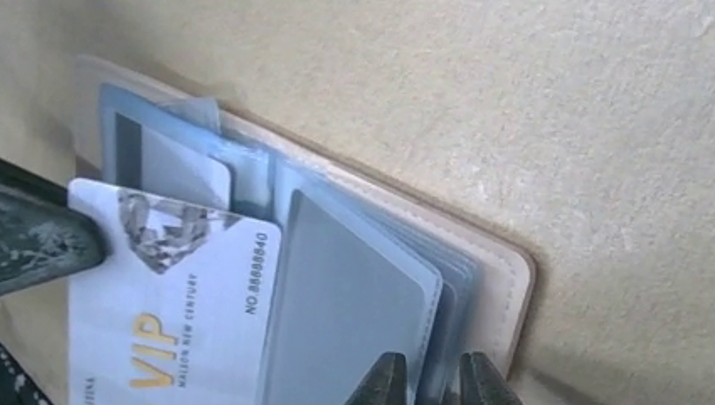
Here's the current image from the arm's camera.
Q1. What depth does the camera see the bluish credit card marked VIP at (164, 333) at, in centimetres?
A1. 20.4

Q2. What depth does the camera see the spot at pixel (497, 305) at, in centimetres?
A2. 15.1

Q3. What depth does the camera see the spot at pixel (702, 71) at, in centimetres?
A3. 11.6

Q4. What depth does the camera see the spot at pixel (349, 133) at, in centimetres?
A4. 17.3

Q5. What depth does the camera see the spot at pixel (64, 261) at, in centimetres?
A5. 19.2

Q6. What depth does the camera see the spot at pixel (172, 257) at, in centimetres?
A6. 19.6

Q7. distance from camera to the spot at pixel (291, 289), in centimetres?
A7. 19.3

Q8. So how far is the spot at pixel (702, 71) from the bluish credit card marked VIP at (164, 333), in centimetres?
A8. 15.1

